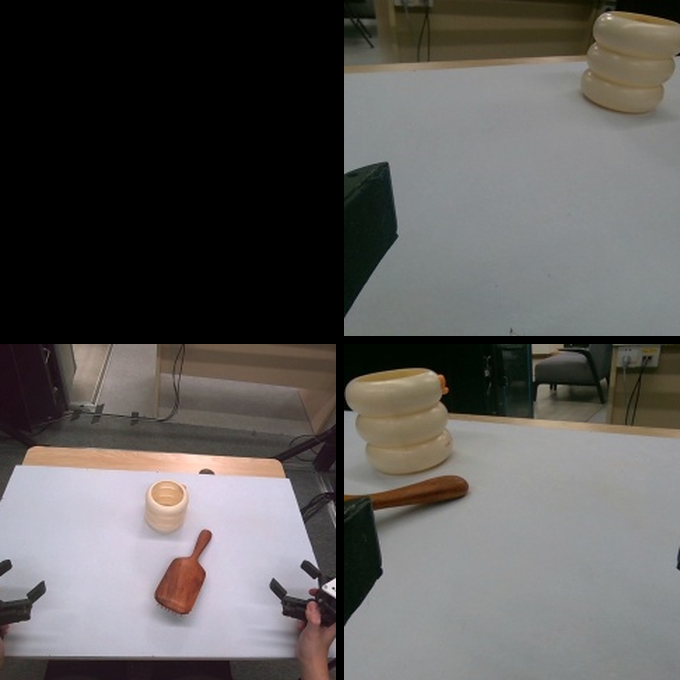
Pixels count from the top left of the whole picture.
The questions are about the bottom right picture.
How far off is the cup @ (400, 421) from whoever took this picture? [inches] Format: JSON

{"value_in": 12}

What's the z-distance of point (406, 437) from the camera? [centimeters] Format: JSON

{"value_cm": 32}

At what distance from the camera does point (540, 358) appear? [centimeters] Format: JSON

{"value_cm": 349}

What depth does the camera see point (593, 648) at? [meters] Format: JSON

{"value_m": 0.15}

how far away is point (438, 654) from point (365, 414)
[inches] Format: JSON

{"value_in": 10}

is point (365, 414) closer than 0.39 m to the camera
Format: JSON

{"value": true}

